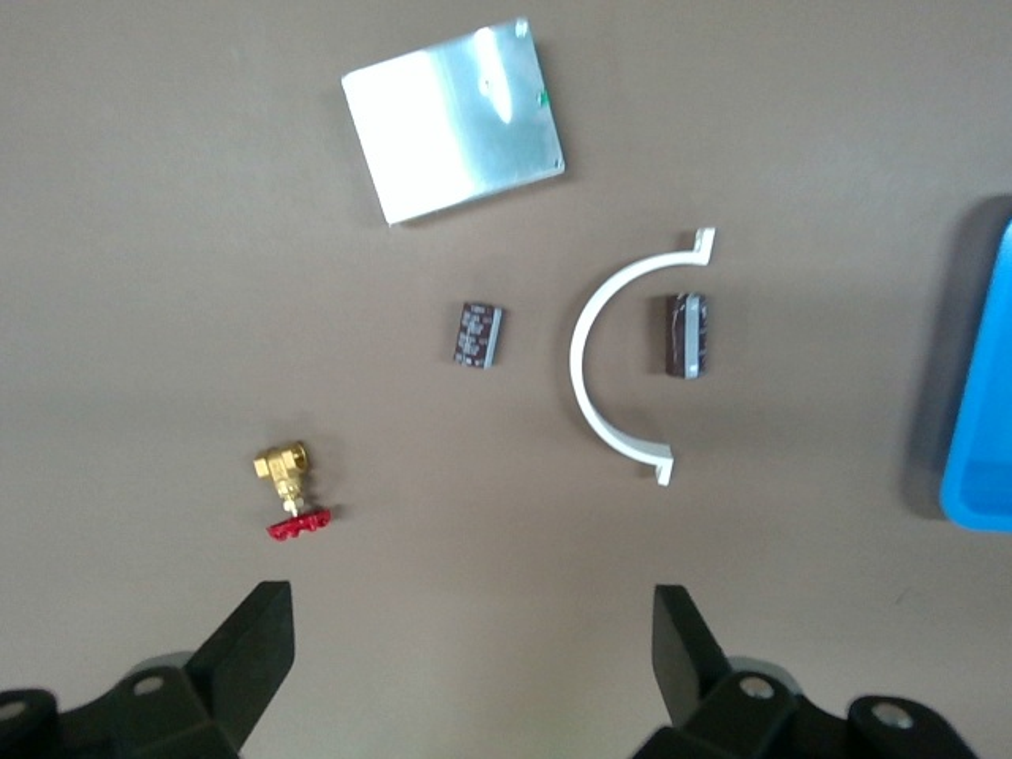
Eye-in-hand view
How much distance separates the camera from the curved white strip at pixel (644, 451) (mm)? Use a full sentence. Along the camera's viewing axis, the curved white strip at pixel (644, 451) is 487 millimeters out.
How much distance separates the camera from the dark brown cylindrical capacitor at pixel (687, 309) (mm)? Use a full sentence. Along the camera's viewing axis, the dark brown cylindrical capacitor at pixel (687, 309) is 448 millimeters out.
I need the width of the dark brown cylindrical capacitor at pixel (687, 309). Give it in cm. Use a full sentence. To fit around the dark brown cylindrical capacitor at pixel (687, 309), the fingers should spread 2.9 centimeters.
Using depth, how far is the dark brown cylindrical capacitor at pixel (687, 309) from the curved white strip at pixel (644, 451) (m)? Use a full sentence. In the real scene, the dark brown cylindrical capacitor at pixel (687, 309) and the curved white strip at pixel (644, 451) are separated by 0.117 meters, point to point.
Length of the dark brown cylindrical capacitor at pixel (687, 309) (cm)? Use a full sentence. Measured along its longest side, the dark brown cylindrical capacitor at pixel (687, 309) is about 6.2 centimeters.
